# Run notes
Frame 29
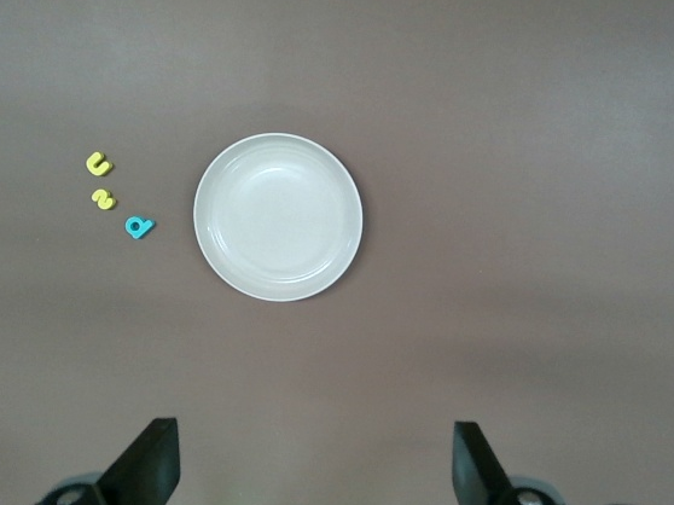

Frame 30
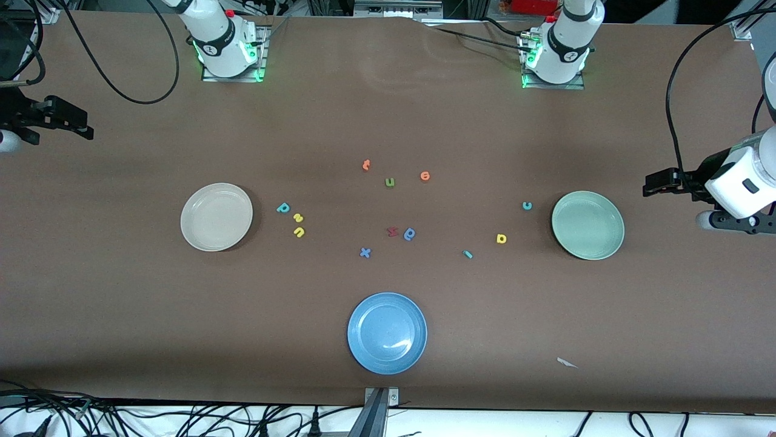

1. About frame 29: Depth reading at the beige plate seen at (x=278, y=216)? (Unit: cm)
~57.2 cm
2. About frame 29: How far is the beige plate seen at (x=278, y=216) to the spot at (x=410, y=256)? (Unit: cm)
~16.9 cm
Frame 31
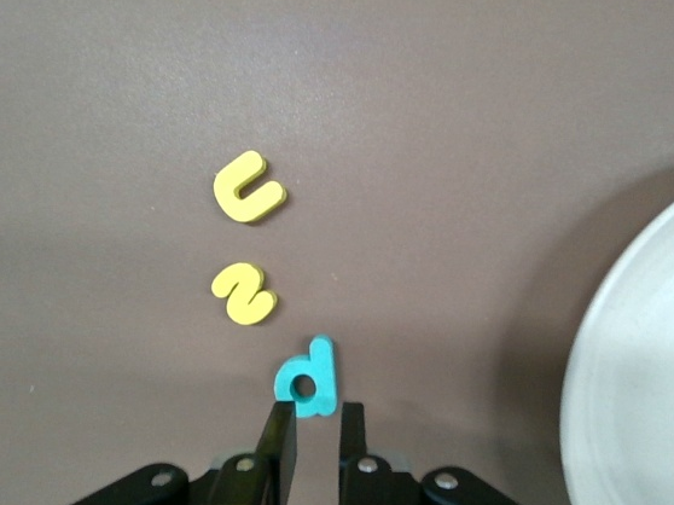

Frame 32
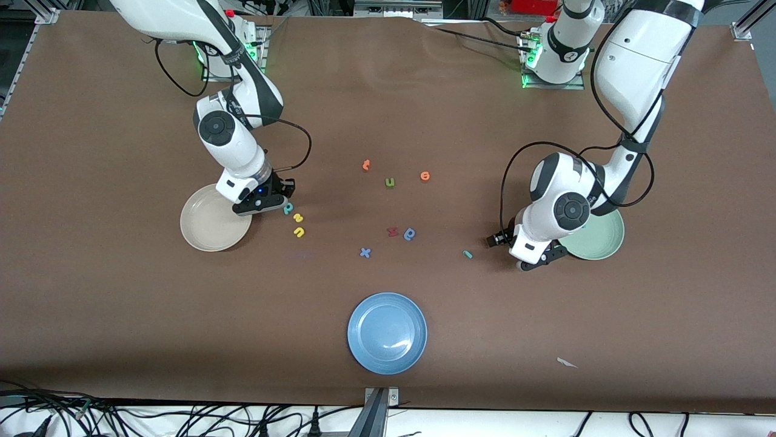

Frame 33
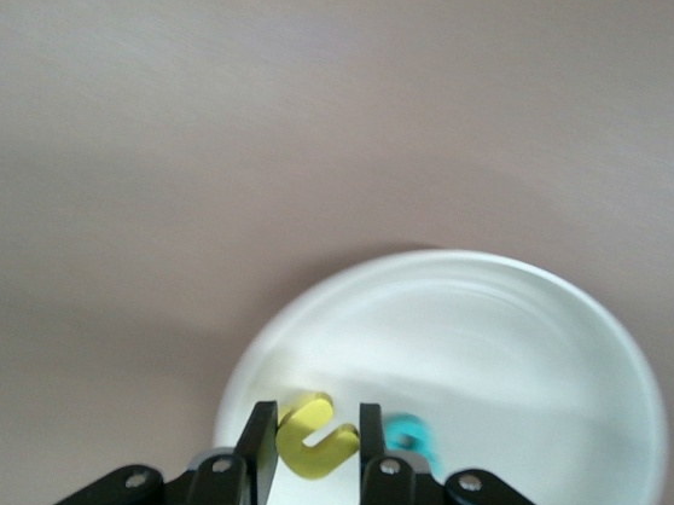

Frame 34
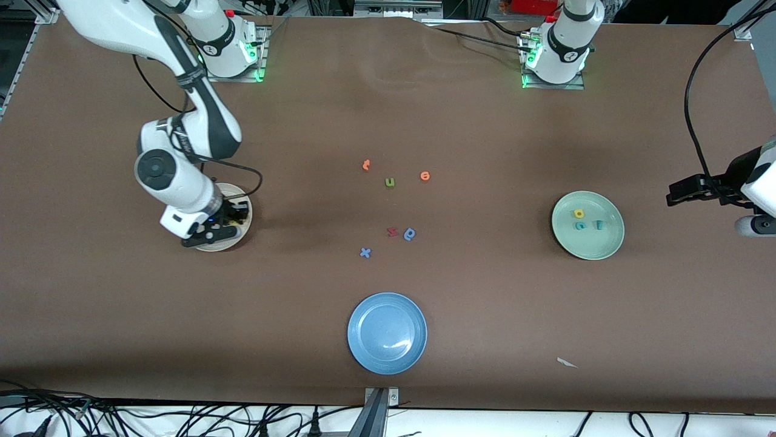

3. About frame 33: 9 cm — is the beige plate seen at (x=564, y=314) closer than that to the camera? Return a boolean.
False
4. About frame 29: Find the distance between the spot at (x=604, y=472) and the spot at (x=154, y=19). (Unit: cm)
~81.3 cm
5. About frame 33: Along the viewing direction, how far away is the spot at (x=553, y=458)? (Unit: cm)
~22.5 cm
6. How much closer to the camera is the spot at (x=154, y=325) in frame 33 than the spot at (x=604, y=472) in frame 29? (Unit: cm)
39.6 cm
